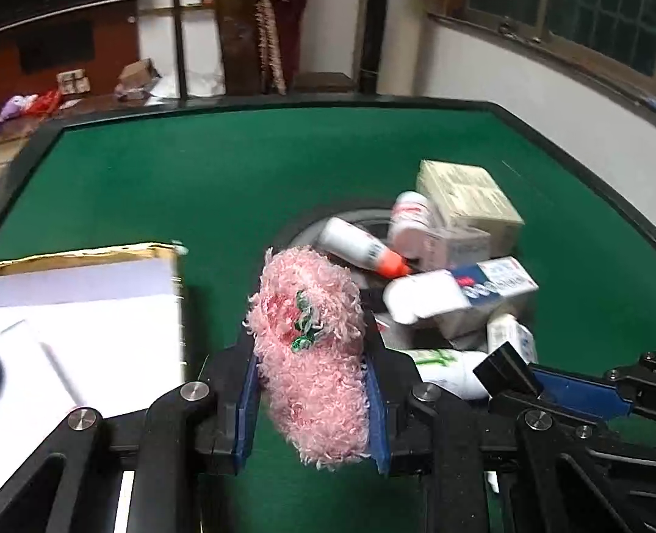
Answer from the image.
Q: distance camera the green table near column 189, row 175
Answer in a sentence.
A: The green table near column 189, row 175 sits 15.2 inches from the camera.
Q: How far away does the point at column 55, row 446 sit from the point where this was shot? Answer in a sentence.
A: The point at column 55, row 446 sits 2.0 inches from the camera.
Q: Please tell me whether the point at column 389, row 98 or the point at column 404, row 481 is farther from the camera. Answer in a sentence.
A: Between the point at column 389, row 98 and the point at column 404, row 481, the one lying at greater depth is the point at column 389, row 98.
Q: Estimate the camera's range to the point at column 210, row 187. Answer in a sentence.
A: Seen from the camera, the point at column 210, row 187 lies at a depth of 14.6 inches.
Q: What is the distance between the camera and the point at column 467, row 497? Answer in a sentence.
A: The point at column 467, row 497 has a depth from the camera of 2.0 inches.
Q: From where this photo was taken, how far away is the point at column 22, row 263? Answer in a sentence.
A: The z-distance from the camera to the point at column 22, row 263 is 8.2 inches.
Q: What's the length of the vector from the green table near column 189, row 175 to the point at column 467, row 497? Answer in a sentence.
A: The distance separating the green table near column 189, row 175 and the point at column 467, row 497 is roughly 15.8 inches.
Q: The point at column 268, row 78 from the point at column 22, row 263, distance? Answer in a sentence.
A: Going straight from the point at column 268, row 78 to the point at column 22, row 263 covers 42.1 inches.
